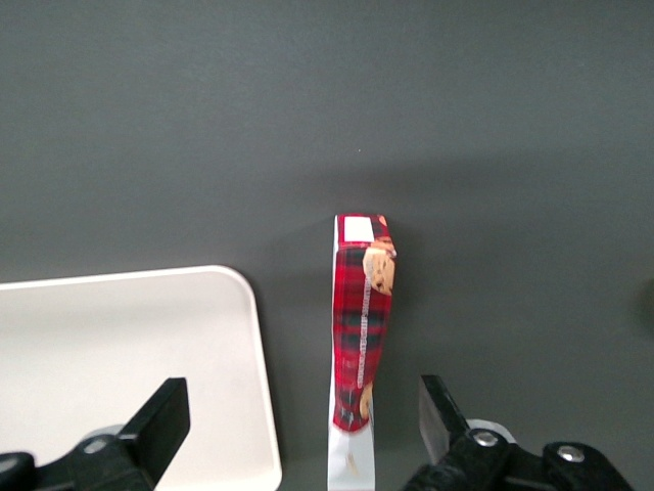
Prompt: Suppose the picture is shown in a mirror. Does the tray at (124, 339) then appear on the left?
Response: No.

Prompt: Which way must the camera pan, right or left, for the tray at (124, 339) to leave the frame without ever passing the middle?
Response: Right.

